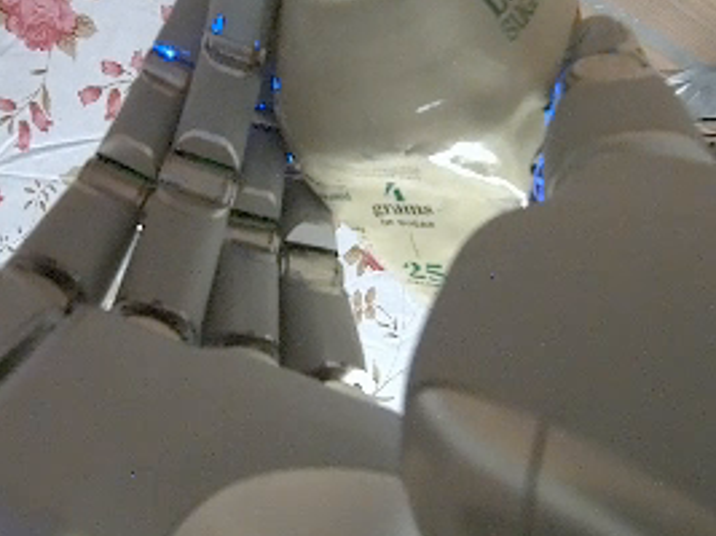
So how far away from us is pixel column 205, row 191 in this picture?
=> Its depth is about 106 millimetres.
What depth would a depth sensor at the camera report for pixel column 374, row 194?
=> That's 126 millimetres.
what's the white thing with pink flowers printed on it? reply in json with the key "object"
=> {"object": "floral tablecloth"}
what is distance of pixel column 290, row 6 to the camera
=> I'd estimate 117 millimetres.
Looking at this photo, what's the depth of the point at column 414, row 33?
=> Roughly 108 millimetres.
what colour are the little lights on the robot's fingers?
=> bright blue
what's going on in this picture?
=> a grey robot hand is around a shiny cream-coloured package with green print, above a white floral cloth.
